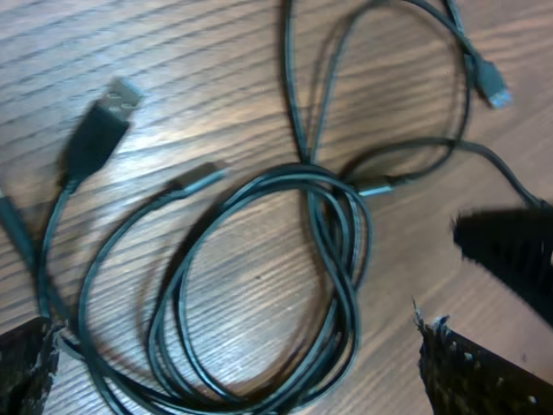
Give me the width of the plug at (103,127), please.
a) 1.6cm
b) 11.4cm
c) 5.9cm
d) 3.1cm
a
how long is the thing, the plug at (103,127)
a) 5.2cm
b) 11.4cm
a
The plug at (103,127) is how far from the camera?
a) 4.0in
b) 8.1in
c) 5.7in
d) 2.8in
c
